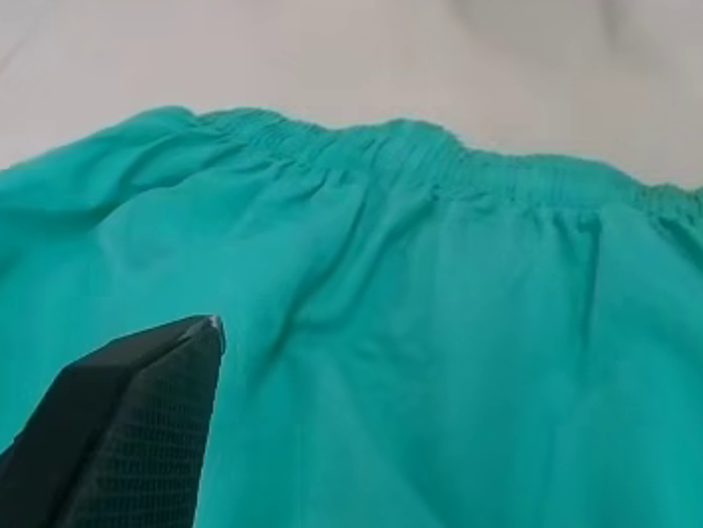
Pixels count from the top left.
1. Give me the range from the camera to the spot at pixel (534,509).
It's roughly 19.3cm from the lens.
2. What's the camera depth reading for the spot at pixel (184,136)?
It's roughly 31.0cm from the lens.
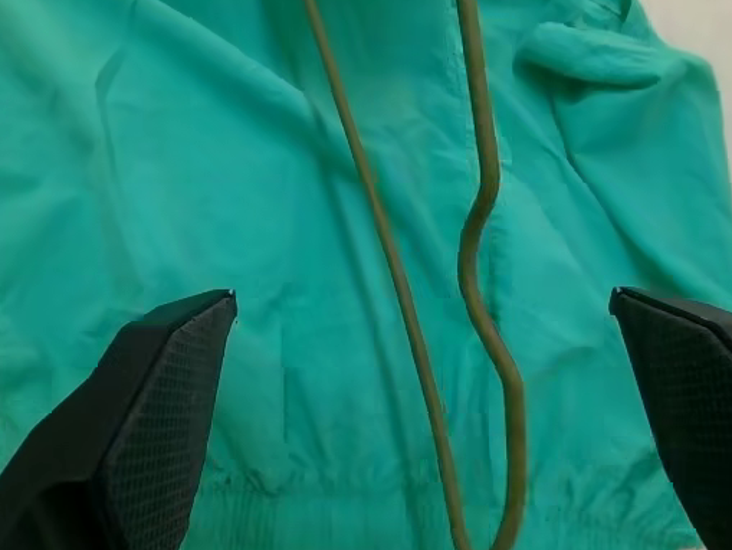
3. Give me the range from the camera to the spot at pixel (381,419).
It's roughly 20.4cm from the lens.
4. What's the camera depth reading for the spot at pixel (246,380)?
It's roughly 19.4cm from the lens.
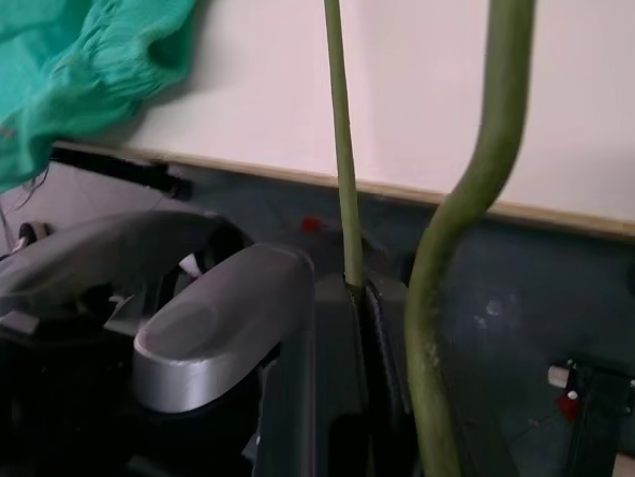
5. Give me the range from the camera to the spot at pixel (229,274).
It's roughly 28.3cm from the lens.
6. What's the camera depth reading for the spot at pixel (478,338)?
It's roughly 82.4cm from the lens.
